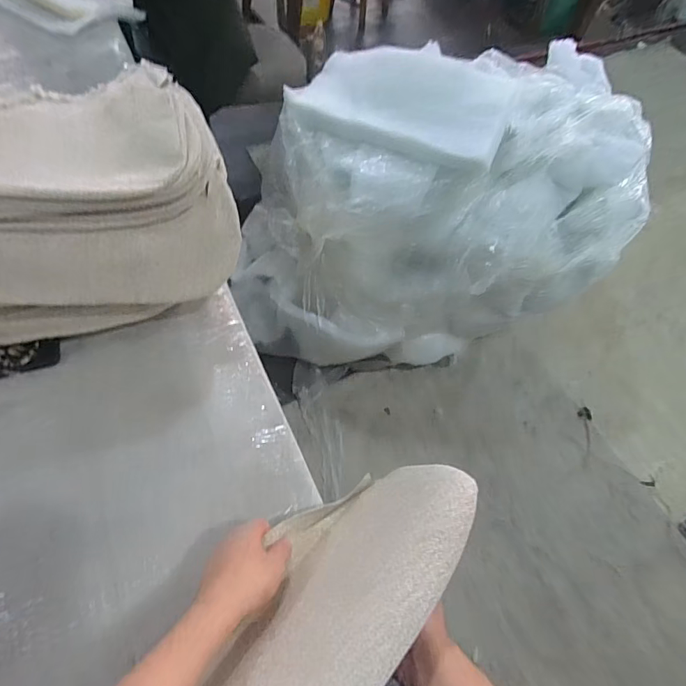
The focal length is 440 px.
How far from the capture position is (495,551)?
1286 millimetres

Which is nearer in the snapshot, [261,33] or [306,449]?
[306,449]

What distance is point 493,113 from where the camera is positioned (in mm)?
1146

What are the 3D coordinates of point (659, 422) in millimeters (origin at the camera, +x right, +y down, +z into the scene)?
(1104, 276, 1540)

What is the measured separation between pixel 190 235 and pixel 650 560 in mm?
1510

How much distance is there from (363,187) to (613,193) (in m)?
0.669

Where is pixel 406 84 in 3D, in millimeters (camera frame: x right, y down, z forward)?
(176, -719, 1231)

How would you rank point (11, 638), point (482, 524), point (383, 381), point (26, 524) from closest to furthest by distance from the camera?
point (11, 638)
point (26, 524)
point (482, 524)
point (383, 381)

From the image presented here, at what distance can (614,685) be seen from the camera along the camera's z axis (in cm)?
115.2

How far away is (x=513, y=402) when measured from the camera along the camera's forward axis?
59.49 inches

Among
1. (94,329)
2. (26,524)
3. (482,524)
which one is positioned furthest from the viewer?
(482,524)

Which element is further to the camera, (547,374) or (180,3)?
(547,374)

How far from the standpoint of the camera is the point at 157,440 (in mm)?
657

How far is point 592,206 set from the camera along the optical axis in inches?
46.74

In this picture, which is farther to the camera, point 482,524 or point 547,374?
point 547,374

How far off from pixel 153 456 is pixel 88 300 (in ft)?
0.795

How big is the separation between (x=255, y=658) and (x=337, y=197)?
1098 mm

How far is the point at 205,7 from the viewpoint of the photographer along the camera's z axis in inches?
53.06

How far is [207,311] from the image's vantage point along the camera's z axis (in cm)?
77.7

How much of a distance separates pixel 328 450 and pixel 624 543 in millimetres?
927

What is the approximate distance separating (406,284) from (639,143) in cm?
70.9

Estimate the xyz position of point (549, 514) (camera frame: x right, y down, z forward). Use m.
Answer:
(0.627, 0.521, 1.346)

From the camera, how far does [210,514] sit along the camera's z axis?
610mm
